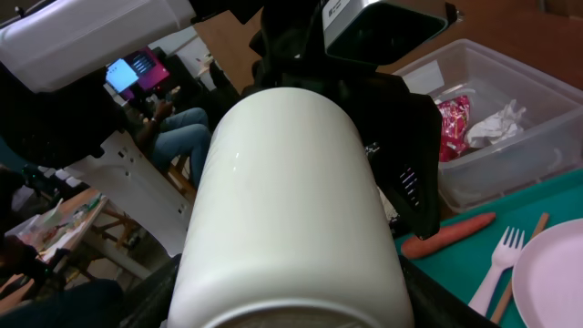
depth of the red wrapper at x=452, y=123: 51 cm.
depth at the point at x=86, y=224: 125 cm.
the point at x=85, y=259 distance from lens: 191 cm.
depth to the point at x=493, y=154: 36 cm.
distance camera to the point at x=15, y=45: 25 cm.
sensor-to-point at x=291, y=207 distance: 7 cm.
straight-line distance the red wrapper at x=452, y=123 to the point at x=425, y=167: 40 cm.
